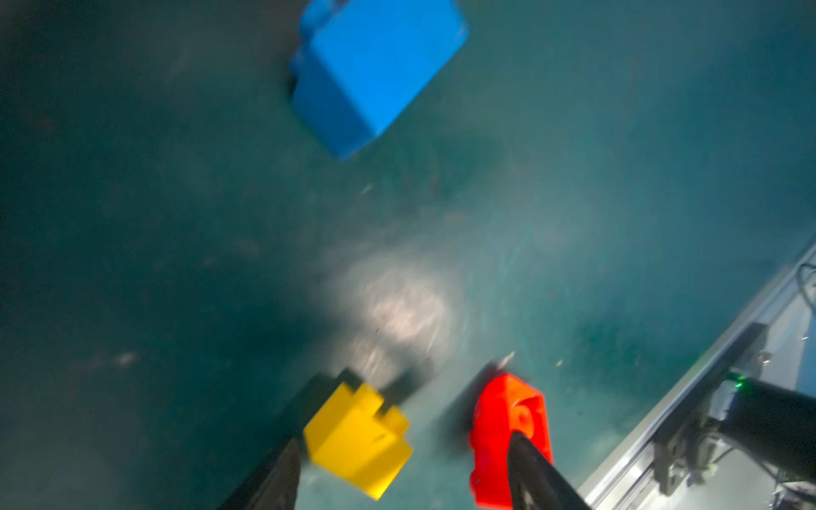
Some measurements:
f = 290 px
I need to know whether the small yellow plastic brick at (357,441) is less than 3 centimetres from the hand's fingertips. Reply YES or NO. YES
